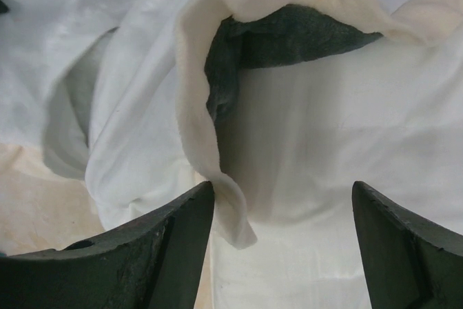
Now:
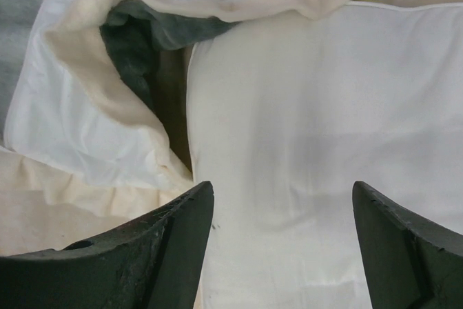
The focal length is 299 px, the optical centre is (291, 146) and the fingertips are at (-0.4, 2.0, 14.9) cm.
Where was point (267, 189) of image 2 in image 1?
[286, 180]
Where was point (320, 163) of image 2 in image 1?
[338, 155]
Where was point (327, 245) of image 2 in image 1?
[343, 237]
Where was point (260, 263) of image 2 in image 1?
[274, 254]
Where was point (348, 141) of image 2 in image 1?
[367, 134]
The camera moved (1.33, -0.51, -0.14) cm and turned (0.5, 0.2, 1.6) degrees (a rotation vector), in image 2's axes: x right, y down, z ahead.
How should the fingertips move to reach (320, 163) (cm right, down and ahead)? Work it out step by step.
In image 1: (338, 155)
Lens distortion: small
Without the rotation = (338, 155) rotated by (-0.5, -0.2, -1.6) degrees = (337, 156)
Parallax in x = 337 - 320 = 17 px
Pixels from centre = 337 - 291 = 46 px
Depth = (focal length * move right - pixels from centre * move ahead) / parallax = (299 * 1.33 - 46 * (-0.14)) / 17 = (397.67 - (-6.44)) / 17 = 404.11 / 17 = 23.8 cm
Right of the camera = (x - centre x) * depth / focal length = (320 - 291) * 23.8 / 299 = 2.3 cm
Down from the camera = (y - centre y) * depth / focal length = (163 - 146) * 23.8 / 299 = 1.4 cm
Offset = (right, down, depth) - fingertips = (2.3, 1.4, 23.8) - (-0.4, 2.0, 14.9) = (2.7, -0.6, 8.9) cm
Between the fingers? no
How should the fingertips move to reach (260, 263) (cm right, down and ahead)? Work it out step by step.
In image 1: (274, 254)
Lens distortion: small
Without the rotation = (274, 254) rotated by (-0.5, -0.2, -1.6) degrees = (276, 257)
Parallax in x = 276 - 260 = 16 px
Pixels from centre = 276 - 291 = -15 px
Depth = (focal length * move right - pixels from centre * move ahead) / parallax = (299 * 1.33 - (-15) * (-0.14)) / 16 = (397.67 - 2.1) / 16 = 395.57 / 16 = 24.7 cm
Right of the camera = (x - centre x) * depth / focal length = (260 - 291) * 24.7 / 299 = -2.6 cm
Down from the camera = (y - centre y) * depth / focal length = (263 - 146) * 24.7 / 299 = 9.7 cm
Offset = (right, down, depth) - fingertips = (-2.6, 9.7, 24.7) - (-0.4, 2.0, 14.9) = (-2.2, 7.7, 9.8) cm
Between the fingers? no
